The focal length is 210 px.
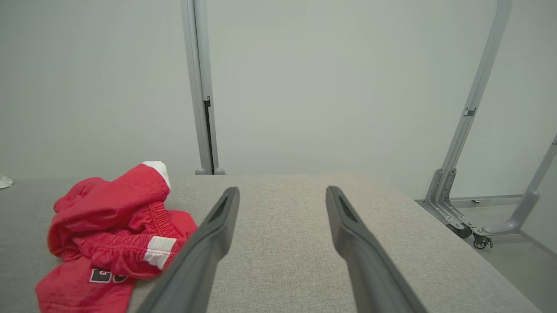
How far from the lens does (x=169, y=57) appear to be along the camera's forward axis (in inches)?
25.65

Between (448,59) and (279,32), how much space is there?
0.604 metres

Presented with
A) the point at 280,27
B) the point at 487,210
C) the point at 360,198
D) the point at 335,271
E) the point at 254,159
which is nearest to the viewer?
the point at 335,271

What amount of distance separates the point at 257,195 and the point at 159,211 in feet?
0.578

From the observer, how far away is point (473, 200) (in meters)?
1.024

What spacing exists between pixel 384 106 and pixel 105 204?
848 millimetres

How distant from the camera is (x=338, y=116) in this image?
782mm

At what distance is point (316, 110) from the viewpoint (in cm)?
76.6

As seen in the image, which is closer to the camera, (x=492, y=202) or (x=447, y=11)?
(x=447, y=11)

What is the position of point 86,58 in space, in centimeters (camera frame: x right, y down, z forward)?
(-58.3, -35.1, 62.5)

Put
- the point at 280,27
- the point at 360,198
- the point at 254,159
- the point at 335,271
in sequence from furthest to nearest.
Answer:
the point at 254,159
the point at 280,27
the point at 360,198
the point at 335,271

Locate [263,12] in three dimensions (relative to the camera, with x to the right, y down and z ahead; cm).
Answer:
(-4.4, -48.2, 62.8)

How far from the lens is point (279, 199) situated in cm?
38.6

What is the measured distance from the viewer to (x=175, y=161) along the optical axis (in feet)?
2.587

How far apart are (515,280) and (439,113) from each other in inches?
24.91

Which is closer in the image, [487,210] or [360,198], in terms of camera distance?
[360,198]

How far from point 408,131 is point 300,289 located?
0.828 m

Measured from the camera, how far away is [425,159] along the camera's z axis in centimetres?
89.5

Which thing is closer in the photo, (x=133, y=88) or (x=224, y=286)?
(x=224, y=286)

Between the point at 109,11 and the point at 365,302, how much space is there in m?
0.886

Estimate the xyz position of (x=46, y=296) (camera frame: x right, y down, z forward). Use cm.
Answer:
(-19.7, 10.4, 17.0)

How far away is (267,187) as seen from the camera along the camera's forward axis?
0.433 metres

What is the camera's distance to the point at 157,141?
0.753 m
